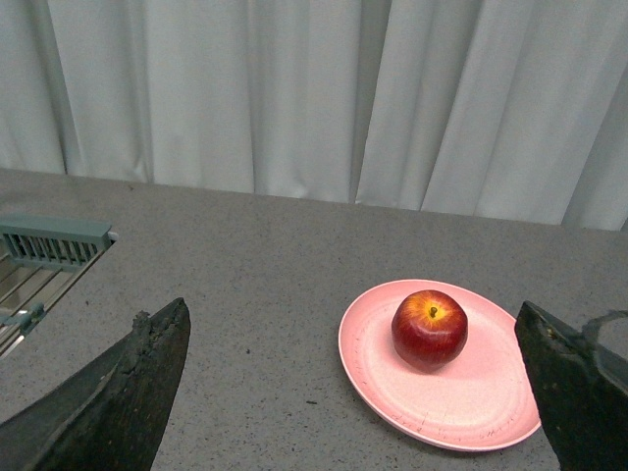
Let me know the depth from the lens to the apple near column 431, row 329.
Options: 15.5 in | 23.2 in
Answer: 15.5 in
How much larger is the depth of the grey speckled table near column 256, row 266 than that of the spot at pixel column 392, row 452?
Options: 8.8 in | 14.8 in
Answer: 8.8 in
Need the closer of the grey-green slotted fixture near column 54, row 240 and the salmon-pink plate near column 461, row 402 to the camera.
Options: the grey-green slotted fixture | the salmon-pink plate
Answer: the salmon-pink plate
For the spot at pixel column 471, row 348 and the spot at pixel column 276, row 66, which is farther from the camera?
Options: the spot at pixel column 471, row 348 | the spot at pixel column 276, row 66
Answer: the spot at pixel column 276, row 66
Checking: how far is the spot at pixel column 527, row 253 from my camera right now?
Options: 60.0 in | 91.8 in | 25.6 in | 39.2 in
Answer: 25.6 in
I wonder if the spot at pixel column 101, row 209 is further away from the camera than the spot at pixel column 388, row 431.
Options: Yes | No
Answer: Yes
